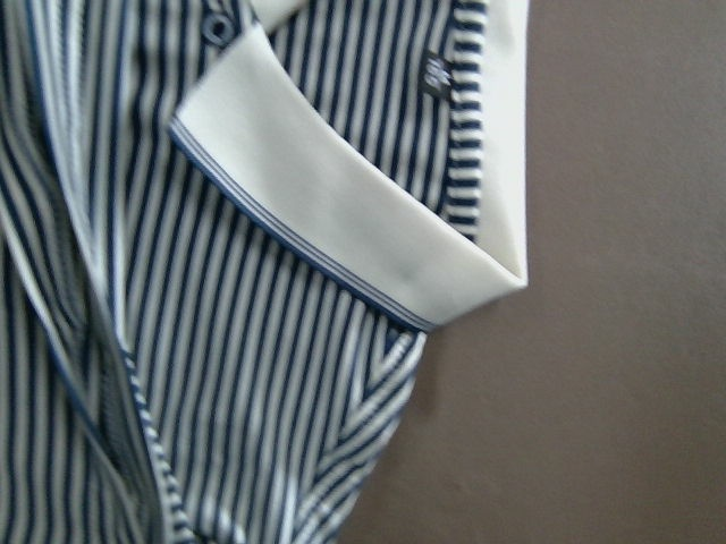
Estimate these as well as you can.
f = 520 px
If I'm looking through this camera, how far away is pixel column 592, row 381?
About 211 mm.
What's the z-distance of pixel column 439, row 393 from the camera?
I'd estimate 201 mm.
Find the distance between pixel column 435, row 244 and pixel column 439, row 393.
My estimate is 58 mm.
